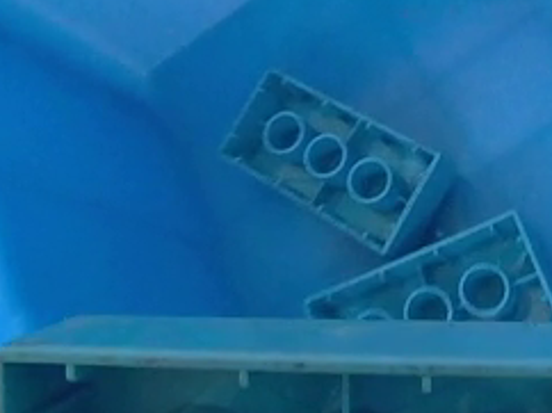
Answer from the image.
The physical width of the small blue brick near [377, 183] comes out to 3.2 centimetres.
